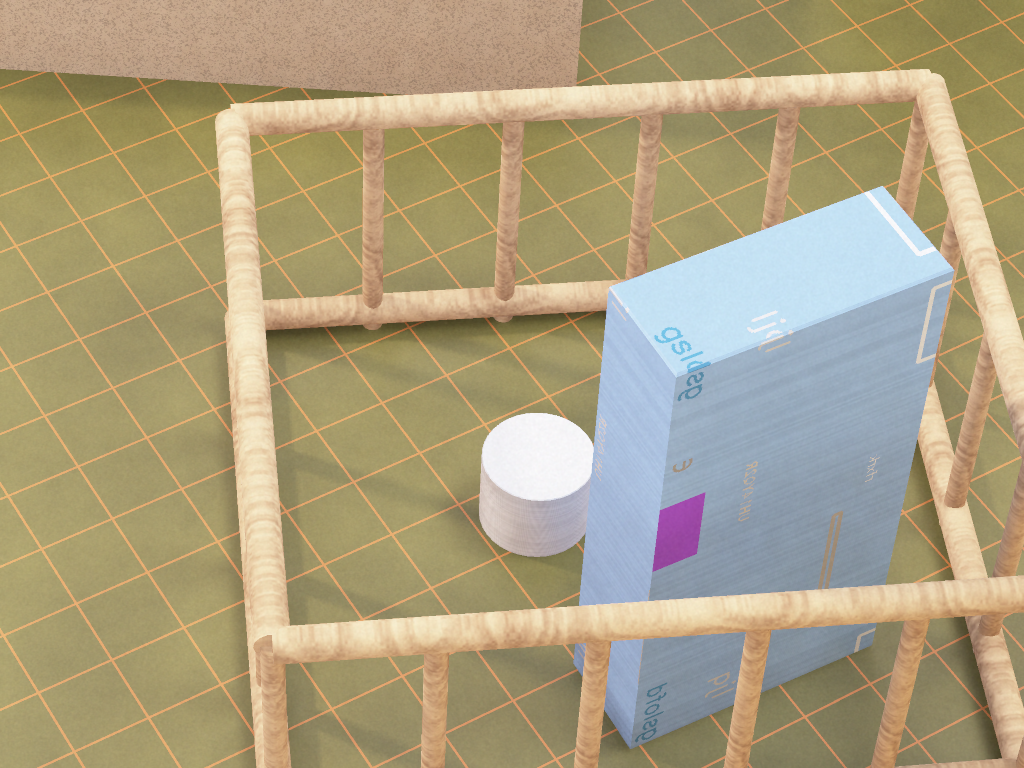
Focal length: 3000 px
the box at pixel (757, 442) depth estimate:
88.9 centimetres.
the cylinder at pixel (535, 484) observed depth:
101.6 centimetres.
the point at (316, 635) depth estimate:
87.2 centimetres.
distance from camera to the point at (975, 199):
100.1 centimetres.
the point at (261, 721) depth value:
97.2 centimetres.
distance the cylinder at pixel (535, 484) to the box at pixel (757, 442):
14.3 centimetres.
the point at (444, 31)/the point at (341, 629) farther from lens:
The point at (444, 31).
